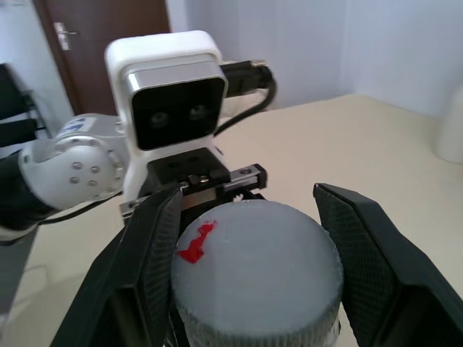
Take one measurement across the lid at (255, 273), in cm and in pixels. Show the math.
Actual size ≈ 4.6 cm
Edges: (171, 273), (343, 273)
Apparent size = 343 − 171 = 172 px
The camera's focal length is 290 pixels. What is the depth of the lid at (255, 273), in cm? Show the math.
Distance from the camera = focal length × actual size ÷ apparent size = 290 × 4.6 ÷ 172 = 7.8 cm
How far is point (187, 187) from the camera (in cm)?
13.9
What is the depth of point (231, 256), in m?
0.080
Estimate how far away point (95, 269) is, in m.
0.063
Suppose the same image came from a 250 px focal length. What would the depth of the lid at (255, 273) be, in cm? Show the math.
Distance from the camera = focal length × actual size ÷ apparent size = 250 × 4.6 ÷ 172 = 6.7 cm
